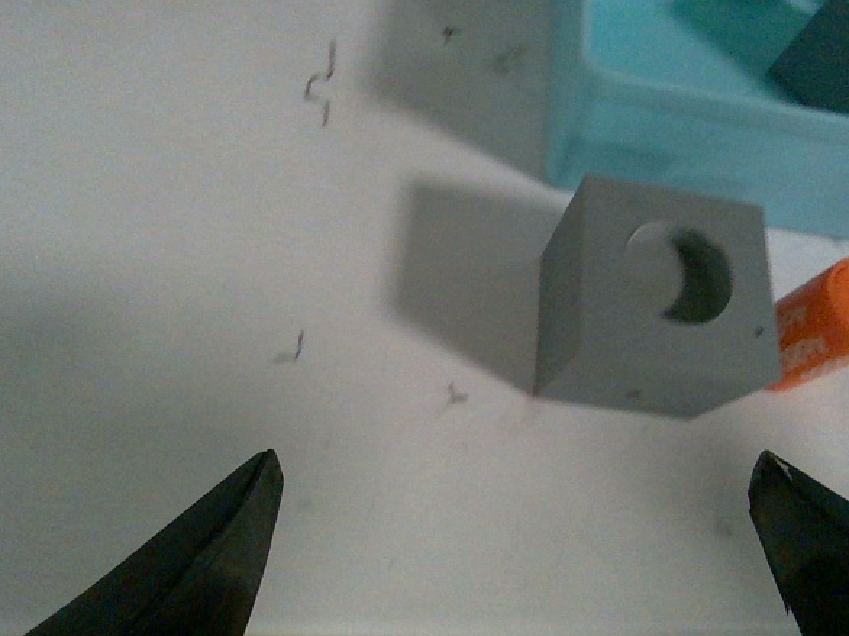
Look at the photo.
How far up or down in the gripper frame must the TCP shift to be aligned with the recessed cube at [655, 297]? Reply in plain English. For the arm to point straight at the recessed cube at [655, 297], its up/down shift in the tool frame is 1.9 inches down.
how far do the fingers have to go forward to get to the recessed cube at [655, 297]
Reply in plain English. Measured along the approach axis, the fingertips are short of the recessed cube at [655, 297] by 6.4 inches.
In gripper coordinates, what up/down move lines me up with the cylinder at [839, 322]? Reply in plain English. The up/down move of the end effector in its own frame that lines it up with the cylinder at [839, 322] is 2.3 inches down.
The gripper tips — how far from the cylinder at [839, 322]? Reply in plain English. The cylinder at [839, 322] lies roughly 9.4 inches from the fingertips.
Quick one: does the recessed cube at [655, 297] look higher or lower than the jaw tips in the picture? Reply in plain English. In the picture, the recessed cube at [655, 297] appears higher than the jaw tips.
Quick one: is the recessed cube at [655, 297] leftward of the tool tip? no
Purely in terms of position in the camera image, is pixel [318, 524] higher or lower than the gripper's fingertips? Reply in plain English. Pixel [318, 524] is lower in the camera image.
